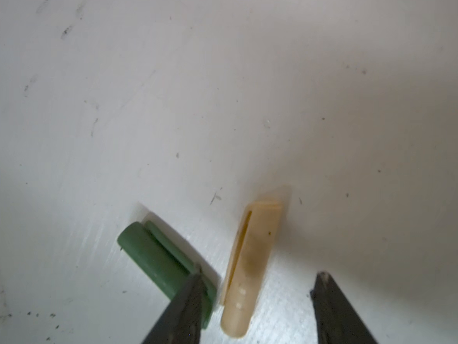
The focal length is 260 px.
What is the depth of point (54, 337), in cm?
15.1
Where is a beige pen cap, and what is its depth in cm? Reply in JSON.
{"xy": [263, 213], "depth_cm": 11.5}
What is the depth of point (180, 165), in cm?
13.3
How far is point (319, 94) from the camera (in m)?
0.12
